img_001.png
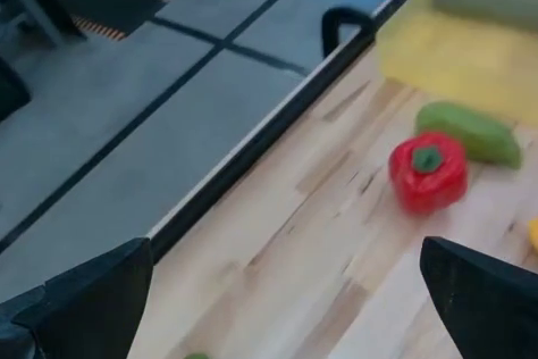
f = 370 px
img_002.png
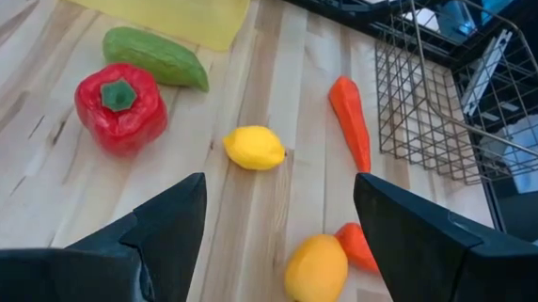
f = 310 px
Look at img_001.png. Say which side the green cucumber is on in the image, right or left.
right
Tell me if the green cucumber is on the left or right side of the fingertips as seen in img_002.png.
left
